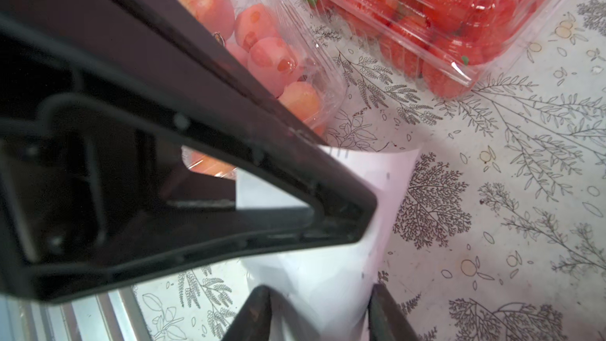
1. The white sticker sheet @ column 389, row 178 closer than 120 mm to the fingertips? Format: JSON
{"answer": true}
